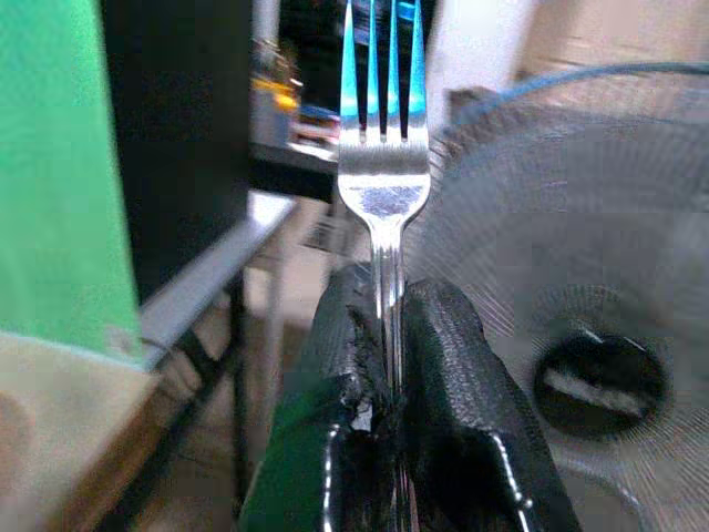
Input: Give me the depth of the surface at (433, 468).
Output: 0.061 meters
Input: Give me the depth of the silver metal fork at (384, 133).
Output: 0.120 meters
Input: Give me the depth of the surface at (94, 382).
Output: 0.303 meters
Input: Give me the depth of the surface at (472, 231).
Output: 0.208 meters
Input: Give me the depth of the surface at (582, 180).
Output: 0.206 meters
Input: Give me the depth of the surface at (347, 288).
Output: 0.089 meters
